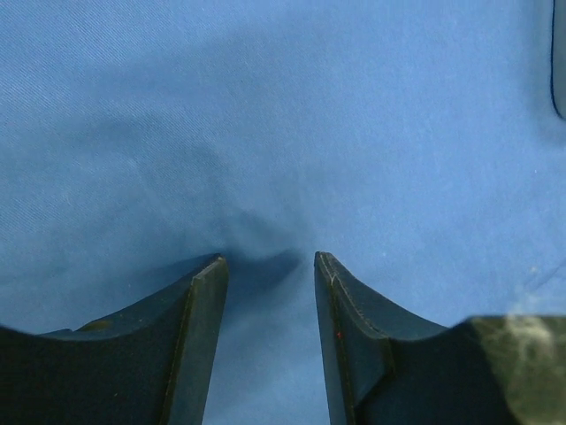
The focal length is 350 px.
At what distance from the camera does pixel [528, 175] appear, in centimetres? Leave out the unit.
20.4
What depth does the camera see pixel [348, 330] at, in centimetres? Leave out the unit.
8.0
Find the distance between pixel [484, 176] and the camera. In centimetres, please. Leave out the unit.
19.1
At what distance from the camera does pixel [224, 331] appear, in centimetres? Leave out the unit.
15.2
